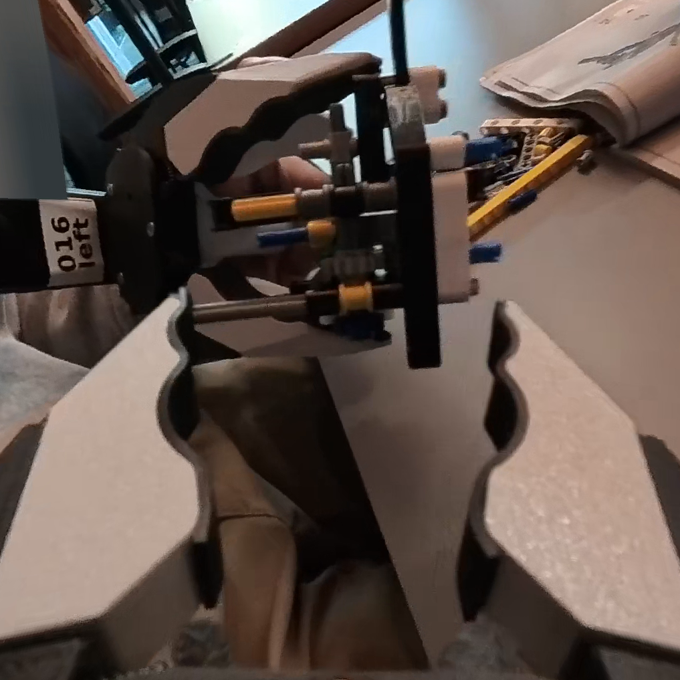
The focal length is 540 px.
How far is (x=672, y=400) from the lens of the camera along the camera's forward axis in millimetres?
184

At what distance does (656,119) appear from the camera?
0.268m

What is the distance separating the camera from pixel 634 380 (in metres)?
0.196

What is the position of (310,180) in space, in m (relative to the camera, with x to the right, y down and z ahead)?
(-0.013, -0.074, 0.251)

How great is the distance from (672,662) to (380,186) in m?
0.105

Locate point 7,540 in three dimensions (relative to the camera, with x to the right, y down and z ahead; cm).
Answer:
(-4.3, 2.6, 7.0)

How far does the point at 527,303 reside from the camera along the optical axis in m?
0.245

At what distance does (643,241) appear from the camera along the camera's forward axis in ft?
0.782

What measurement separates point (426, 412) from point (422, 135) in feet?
0.440

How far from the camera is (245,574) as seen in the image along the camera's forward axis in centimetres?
24.9

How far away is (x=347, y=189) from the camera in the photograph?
128 millimetres

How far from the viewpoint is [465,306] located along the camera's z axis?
26.3 cm

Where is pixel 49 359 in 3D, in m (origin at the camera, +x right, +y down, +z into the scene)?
(-0.151, 0.010, 0.285)

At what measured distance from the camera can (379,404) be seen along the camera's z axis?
9.63 inches
